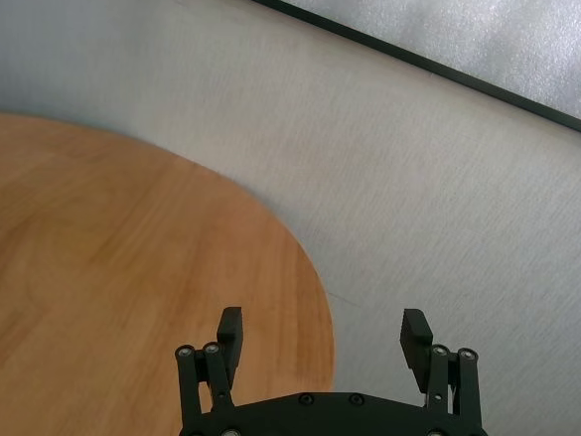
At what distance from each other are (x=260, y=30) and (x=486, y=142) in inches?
12.44

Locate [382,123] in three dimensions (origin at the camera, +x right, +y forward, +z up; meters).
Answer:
(0.119, 0.502, 0.121)

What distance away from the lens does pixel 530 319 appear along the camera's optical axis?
1.808 ft

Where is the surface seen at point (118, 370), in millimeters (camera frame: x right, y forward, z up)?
(-120, 273, -107)

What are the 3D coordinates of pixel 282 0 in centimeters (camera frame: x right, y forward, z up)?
(-0.9, 45.7, 25.6)

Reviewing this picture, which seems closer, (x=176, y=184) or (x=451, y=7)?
(x=451, y=7)

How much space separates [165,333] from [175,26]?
1.350 feet

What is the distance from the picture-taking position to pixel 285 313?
377mm

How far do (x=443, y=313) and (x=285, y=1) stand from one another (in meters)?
0.48

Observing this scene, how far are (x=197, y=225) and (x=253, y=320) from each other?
0.15 metres

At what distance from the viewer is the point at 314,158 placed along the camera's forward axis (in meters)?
0.54

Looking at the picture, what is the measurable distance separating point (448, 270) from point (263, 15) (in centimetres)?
42.5

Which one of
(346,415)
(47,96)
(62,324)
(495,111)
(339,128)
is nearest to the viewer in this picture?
(346,415)

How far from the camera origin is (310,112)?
52.2 centimetres

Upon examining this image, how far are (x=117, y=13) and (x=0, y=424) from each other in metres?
0.51

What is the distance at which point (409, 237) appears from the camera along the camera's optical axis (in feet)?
1.81

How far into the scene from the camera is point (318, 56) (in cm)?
49.1

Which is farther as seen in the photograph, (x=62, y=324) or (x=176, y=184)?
(x=176, y=184)

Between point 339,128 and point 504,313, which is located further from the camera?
point 504,313

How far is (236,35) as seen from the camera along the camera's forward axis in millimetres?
507

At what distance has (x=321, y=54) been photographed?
1.603 feet

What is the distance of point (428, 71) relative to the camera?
443mm

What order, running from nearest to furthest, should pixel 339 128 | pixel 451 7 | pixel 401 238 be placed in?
pixel 451 7 → pixel 339 128 → pixel 401 238
